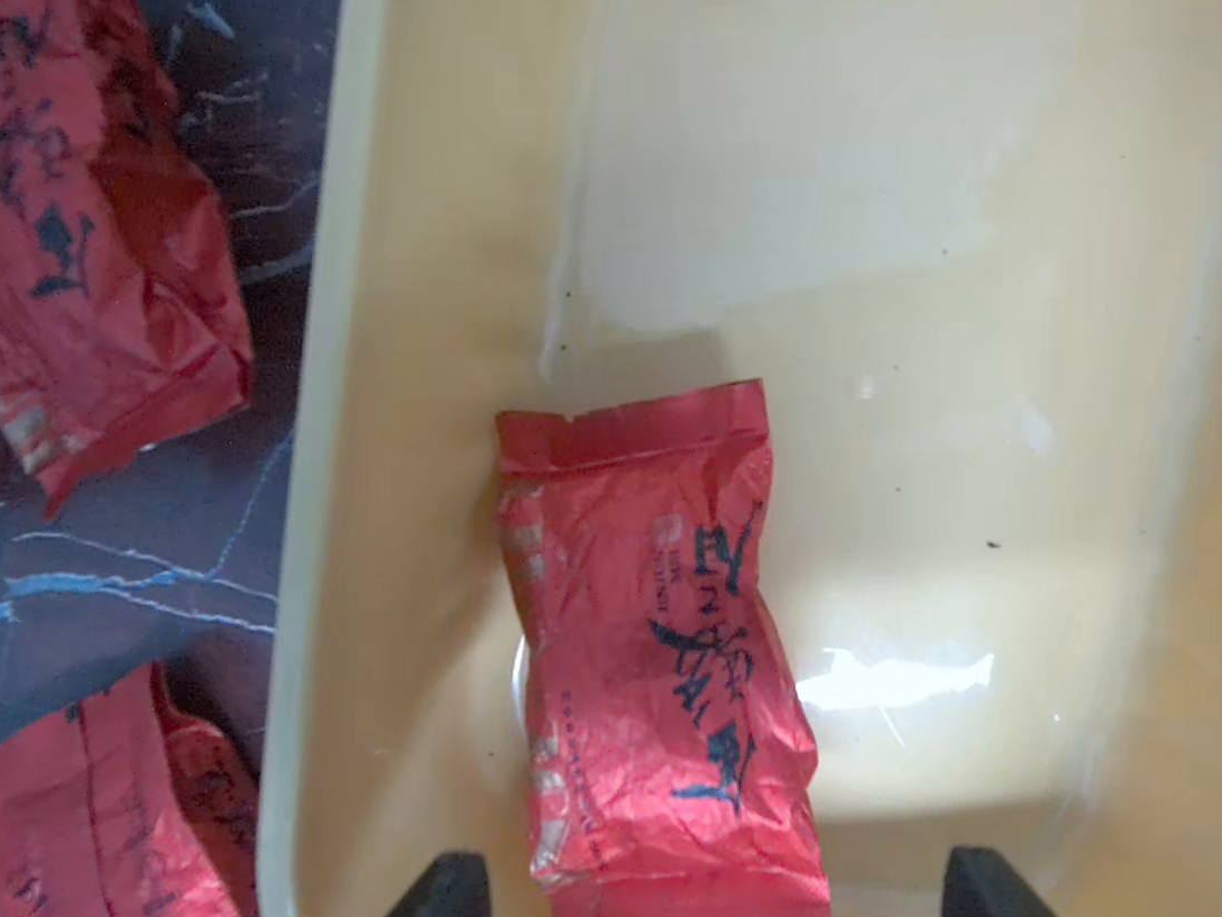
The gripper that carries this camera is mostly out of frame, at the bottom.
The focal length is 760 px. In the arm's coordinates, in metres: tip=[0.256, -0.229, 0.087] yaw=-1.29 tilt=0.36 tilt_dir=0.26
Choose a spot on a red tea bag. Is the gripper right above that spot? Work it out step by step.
Red tea bag: pixel (674, 846)
Going straight down, the gripper lands at: (712, 733)
Gap right in the picture ≈ -0.007 m
Gap up in the picture ≈ -0.021 m
Picture right, in the arm's axes = (cos(yaw), sin(yaw)) = (cos(-1.29), sin(-1.29)) = (0.277, -0.961)
Picture up, in the arm's axes = (-sin(yaw), cos(yaw)) = (0.961, 0.277)
Move = gap right × picture right + gap up × picture up = -0.007 × (0.277, -0.961) + (-0.021) × (0.961, 0.277) = (-0.022, 0.001) m
New position = tip + move = (0.256, -0.229) + (-0.022, 0.001) = (0.234, -0.228) m
Length of the move = √((-0.022)² + 0.001²) = 0.022 m
Lined up (within 0.02 m)? 0.022 ≥ 0.02, so no
